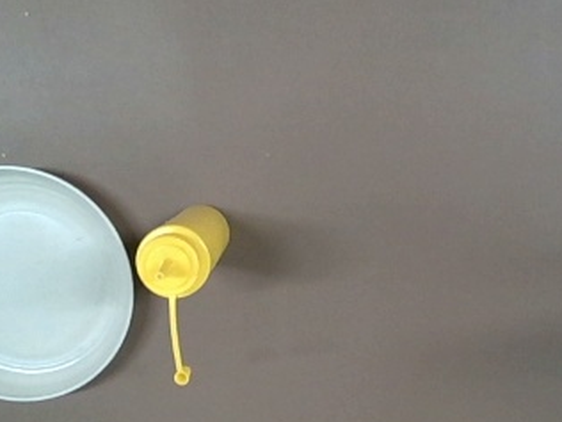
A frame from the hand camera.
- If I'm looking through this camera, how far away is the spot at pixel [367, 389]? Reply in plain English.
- Maybe 0.588 meters.
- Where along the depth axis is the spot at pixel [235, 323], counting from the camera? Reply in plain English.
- Estimated at 0.588 meters.
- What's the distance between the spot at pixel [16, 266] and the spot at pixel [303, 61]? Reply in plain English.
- roughly 0.294 meters
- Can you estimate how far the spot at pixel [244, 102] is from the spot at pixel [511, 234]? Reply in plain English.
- Around 0.246 meters.
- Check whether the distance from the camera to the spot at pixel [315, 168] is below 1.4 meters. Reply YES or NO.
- YES
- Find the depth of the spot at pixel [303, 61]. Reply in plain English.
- Depth: 0.560 meters.
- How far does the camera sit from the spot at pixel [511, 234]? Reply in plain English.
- It's about 0.566 meters away.
